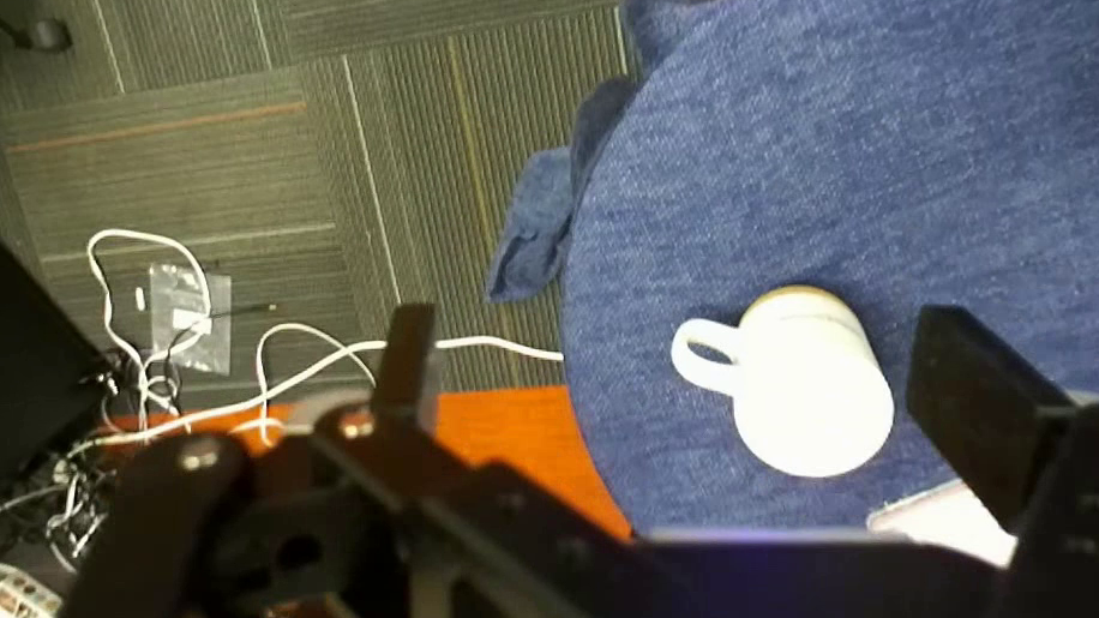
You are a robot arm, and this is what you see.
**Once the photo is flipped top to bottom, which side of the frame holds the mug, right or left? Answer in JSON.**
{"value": "right"}

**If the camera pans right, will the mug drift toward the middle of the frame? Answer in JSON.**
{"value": "yes"}

